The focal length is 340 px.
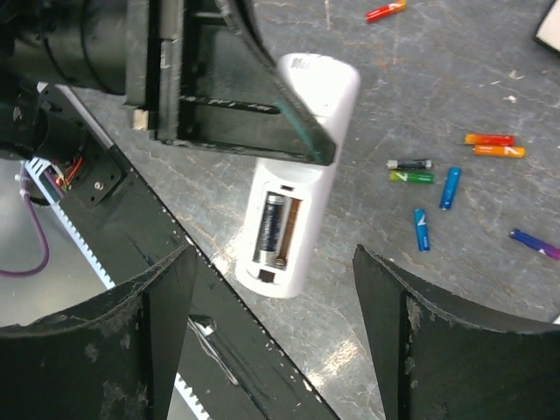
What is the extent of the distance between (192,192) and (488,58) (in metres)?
0.357

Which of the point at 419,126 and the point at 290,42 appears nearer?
the point at 419,126

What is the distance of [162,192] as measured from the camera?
434 millimetres

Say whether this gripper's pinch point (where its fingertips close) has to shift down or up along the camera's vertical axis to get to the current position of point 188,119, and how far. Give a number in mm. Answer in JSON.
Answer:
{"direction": "up", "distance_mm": 64}

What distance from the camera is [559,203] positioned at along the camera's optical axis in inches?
12.57

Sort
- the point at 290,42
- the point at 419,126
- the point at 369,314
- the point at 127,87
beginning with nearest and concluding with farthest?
the point at 369,314, the point at 127,87, the point at 419,126, the point at 290,42

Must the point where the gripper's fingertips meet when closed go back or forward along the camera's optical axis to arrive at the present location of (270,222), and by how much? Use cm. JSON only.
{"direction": "forward", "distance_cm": 4.6}

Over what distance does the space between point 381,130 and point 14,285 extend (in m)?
0.533

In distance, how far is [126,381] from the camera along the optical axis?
0.081m

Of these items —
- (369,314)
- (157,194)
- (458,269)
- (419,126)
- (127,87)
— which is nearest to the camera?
(369,314)

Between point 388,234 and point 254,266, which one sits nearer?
point 254,266

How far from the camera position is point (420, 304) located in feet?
0.275

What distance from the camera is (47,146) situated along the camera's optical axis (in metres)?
0.415

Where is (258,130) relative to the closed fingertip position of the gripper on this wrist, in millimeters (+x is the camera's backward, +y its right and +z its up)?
(-25, -8, 59)

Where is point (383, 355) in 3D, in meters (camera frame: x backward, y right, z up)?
(-0.110, 0.034, -0.047)

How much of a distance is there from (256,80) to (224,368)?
327mm

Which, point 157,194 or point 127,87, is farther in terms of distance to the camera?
point 157,194

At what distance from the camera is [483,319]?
0.234 feet

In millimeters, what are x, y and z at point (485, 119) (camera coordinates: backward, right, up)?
(-343, 210, 92)

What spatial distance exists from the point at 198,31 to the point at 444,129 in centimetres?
28.2

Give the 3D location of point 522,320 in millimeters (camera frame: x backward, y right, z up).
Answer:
(-73, 52, -24)

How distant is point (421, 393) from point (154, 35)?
174 mm

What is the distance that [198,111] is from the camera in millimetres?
176

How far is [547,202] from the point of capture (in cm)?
32.2

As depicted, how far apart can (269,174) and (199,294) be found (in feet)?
0.854

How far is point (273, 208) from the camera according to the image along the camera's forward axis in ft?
0.633

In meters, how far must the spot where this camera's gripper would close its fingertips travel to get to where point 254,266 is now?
0.060
